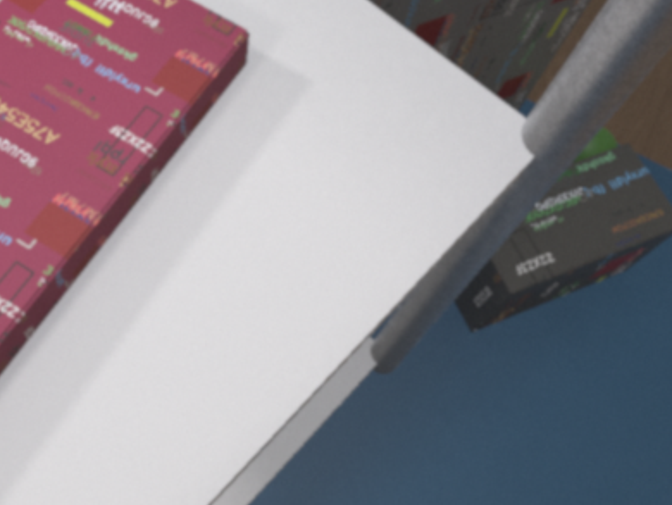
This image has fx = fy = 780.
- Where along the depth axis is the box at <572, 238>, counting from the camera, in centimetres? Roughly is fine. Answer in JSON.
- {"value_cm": 50}
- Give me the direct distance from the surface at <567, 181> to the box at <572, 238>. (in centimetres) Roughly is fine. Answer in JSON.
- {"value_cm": 4}
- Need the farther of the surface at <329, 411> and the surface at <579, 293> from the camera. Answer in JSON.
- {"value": "surface at <579, 293>"}
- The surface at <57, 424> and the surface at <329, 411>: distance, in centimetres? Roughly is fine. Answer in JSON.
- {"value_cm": 29}
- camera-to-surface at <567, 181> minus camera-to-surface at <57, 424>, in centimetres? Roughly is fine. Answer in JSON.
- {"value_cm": 30}
